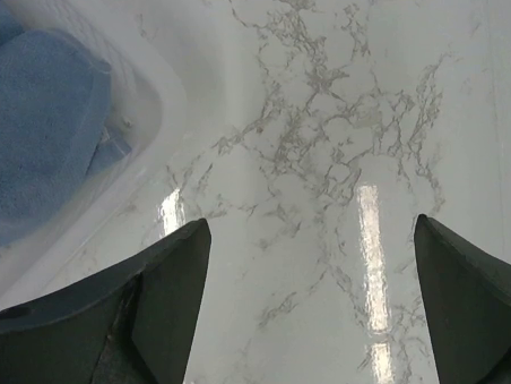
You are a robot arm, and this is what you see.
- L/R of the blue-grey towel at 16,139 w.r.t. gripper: left
